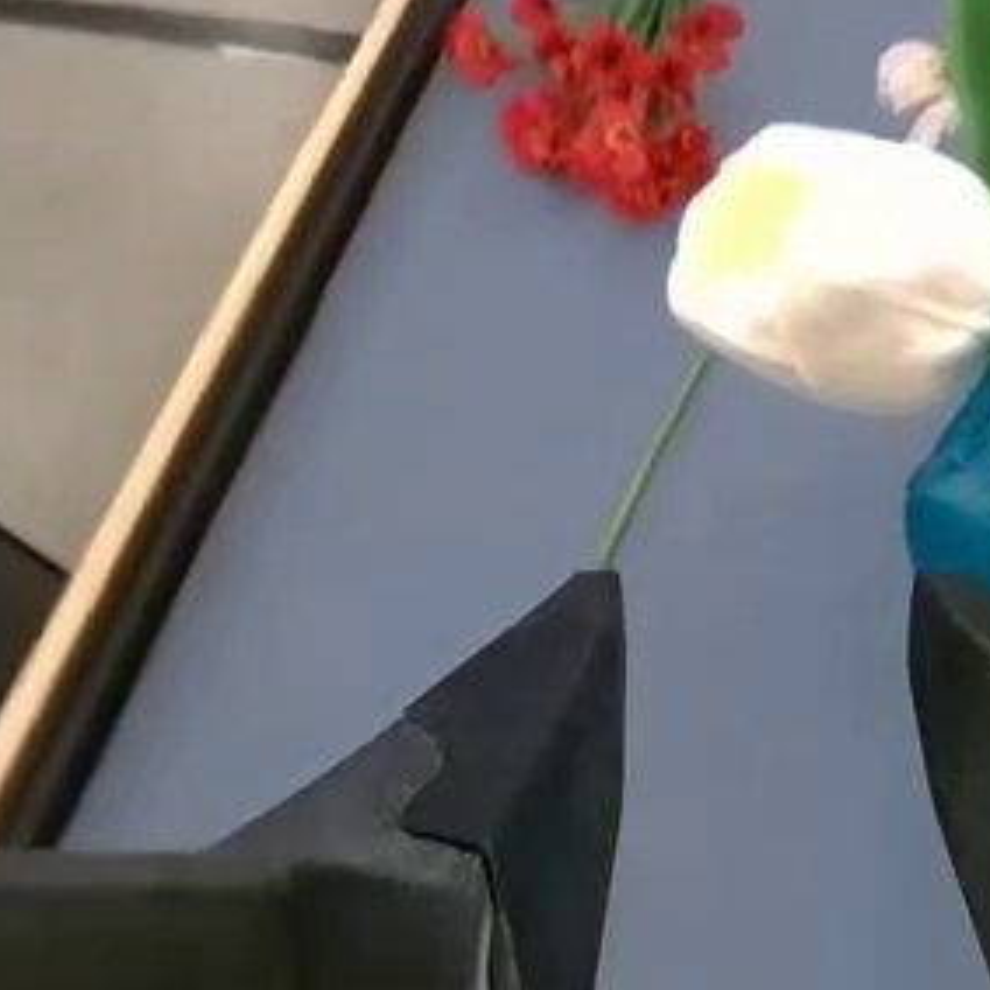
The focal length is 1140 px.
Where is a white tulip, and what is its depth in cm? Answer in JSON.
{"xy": [848, 257], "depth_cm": 12.4}
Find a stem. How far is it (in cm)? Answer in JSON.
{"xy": [687, 397], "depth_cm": 45.9}
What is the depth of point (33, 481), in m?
1.442
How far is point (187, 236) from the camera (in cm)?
162.1
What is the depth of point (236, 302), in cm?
48.7
